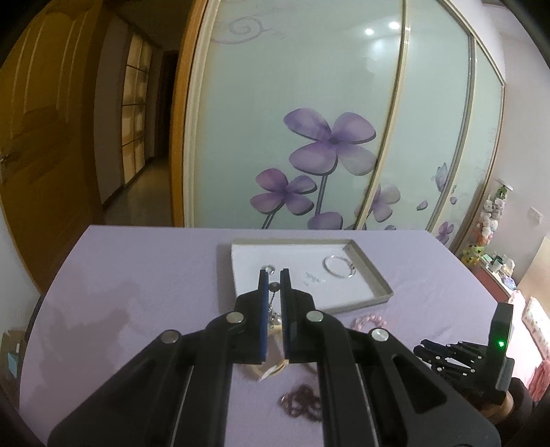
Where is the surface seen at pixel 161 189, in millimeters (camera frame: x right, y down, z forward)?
(-1438, -444, 2383)

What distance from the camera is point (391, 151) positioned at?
88.2cm

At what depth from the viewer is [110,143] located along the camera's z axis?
158.3cm

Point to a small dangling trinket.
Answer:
[274,287]

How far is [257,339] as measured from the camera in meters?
0.069

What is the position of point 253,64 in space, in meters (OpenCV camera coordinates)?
(-0.070, -0.540, 0.558)

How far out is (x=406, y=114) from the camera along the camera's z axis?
2.567 feet

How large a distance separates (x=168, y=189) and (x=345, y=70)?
95.48 inches

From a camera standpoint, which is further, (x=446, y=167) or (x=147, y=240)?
(x=446, y=167)

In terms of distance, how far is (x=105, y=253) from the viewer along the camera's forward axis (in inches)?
13.17

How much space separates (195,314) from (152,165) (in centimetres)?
353.1

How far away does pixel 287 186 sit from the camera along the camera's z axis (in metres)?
0.846

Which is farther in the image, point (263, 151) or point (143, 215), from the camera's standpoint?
point (143, 215)

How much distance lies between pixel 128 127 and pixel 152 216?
1.278m

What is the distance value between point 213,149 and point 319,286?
1.902 ft

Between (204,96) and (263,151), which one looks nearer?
(204,96)

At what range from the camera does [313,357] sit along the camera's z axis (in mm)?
66

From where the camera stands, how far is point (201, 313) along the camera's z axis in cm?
29.0
